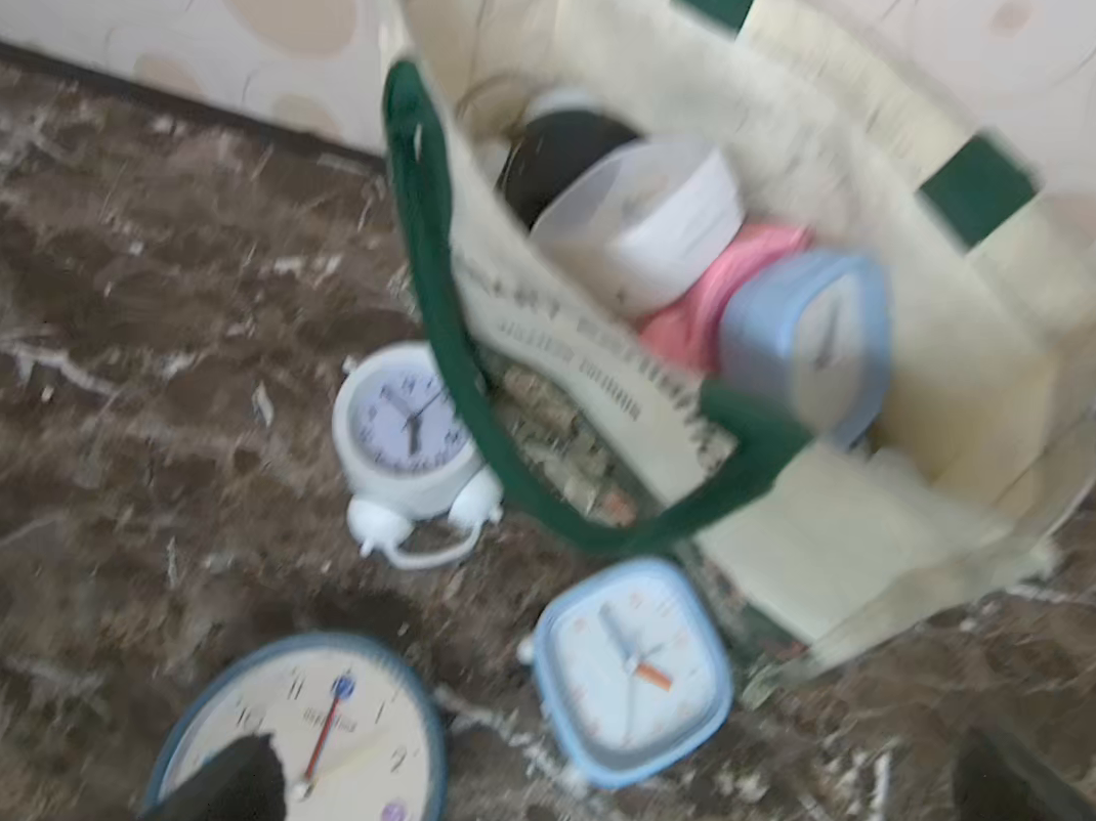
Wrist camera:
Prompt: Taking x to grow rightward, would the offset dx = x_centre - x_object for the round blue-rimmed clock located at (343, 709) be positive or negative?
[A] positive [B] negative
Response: [A]

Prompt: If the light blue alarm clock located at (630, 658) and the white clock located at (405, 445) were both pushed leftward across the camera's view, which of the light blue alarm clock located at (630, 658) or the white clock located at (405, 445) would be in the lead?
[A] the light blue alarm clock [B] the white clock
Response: [B]

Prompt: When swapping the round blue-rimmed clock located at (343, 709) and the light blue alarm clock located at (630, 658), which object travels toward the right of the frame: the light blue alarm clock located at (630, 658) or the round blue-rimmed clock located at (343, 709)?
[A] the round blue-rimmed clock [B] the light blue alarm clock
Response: [A]

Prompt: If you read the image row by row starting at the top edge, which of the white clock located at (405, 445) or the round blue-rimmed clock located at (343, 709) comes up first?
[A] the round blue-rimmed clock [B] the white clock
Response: [B]

